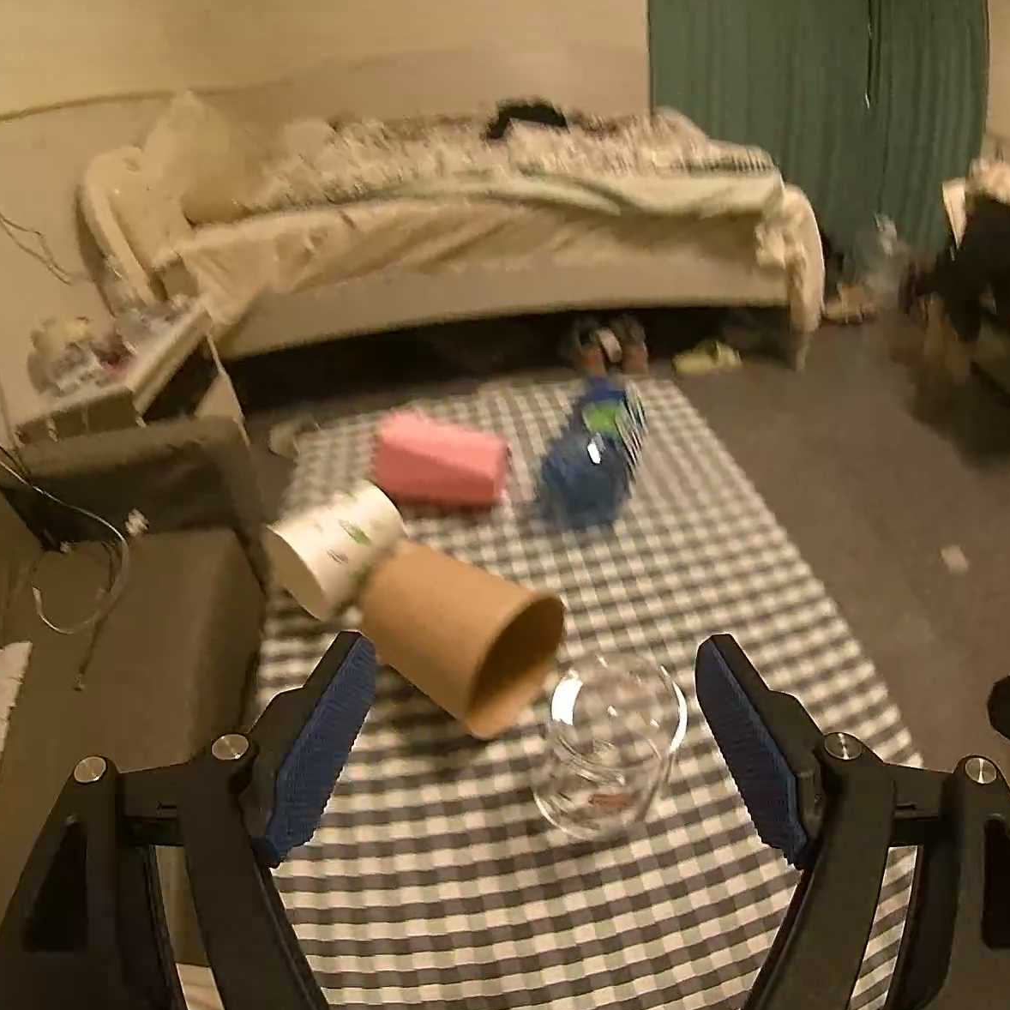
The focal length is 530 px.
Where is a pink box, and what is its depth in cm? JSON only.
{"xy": [441, 460], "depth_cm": 39.3}
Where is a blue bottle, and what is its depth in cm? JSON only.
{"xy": [594, 463], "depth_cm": 38.1}
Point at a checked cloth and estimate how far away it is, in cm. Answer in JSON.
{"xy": [468, 903], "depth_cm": 21.1}
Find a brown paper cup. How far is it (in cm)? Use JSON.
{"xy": [468, 646], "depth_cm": 23.9}
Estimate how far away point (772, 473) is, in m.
1.24
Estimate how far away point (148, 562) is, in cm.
65.8
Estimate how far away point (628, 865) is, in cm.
22.5
